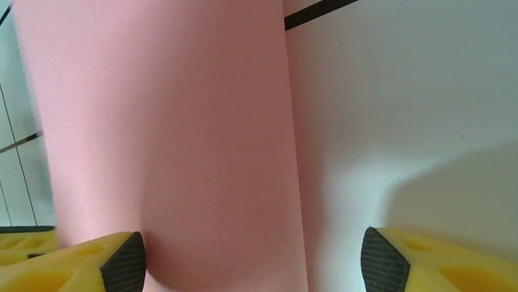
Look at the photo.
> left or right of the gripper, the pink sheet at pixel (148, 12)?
left
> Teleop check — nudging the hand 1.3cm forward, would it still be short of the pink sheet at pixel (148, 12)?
yes
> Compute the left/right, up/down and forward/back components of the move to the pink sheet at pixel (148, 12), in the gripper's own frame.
left: 2.8cm; up: 5.6cm; forward: 2.9cm
